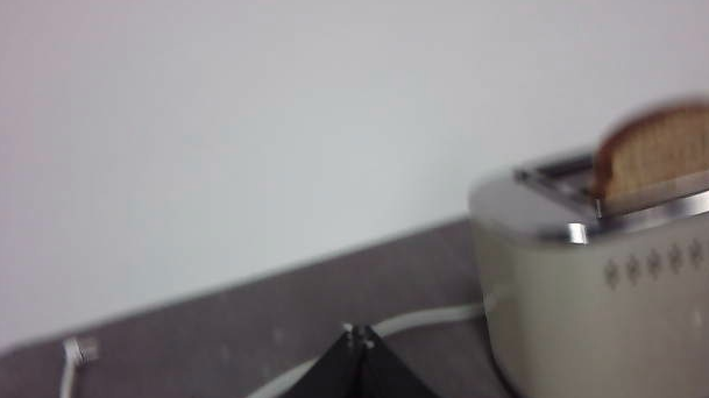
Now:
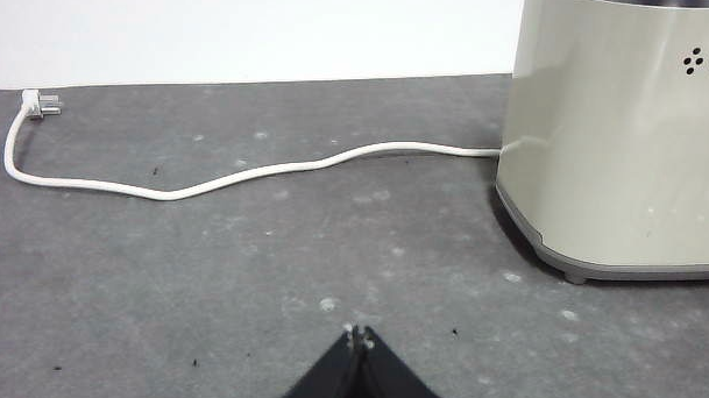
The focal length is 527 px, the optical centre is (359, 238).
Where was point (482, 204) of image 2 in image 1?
[487, 370]
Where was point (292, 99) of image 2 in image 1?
[298, 287]
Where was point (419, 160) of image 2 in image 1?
[422, 331]
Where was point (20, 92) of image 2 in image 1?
[61, 342]
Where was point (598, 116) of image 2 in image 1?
[554, 317]
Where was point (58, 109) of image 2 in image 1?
[99, 357]
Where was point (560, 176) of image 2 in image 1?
[541, 362]
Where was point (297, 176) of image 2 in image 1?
hidden
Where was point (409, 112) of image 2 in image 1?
[402, 276]
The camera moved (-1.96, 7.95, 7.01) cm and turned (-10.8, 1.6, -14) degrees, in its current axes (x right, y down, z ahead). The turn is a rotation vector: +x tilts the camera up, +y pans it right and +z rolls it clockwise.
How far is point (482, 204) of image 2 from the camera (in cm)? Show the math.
Match in image 1: (487, 370)
Lens distortion: small
With the camera's turn undone = (487, 370) rotated by (10.8, -1.6, 14) degrees = (445, 292)
Shift in y = 292 - 204 = 88 px
Pixels from centre = 292 - 238 = 54 px
Depth = (focal length · move down - pixels from centre · move ahead) / shift = (527 · 7.95 - 54 · 7.01) / 88 = (4189.65 - 378.54) / 88 = 3811.11 / 88 = 43.3 cm
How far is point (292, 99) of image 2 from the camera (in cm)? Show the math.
Match in image 1: (298, 287)
Lens distortion: small
With the camera's turn undone = (298, 287) rotated by (10.8, -1.6, 14) degrees = (285, 170)
Shift in y = 170 - 99 = 71 px
Pixels from centre = 170 - 238 = -68 px
Depth = (focal length · move down - pixels from centre · move ahead) / shift = (527 · 7.95 - (-68) · 7.01) / 71 = (4189.65 - (-476.68)) / 71 = 4666.33 / 71 = 65.7 cm
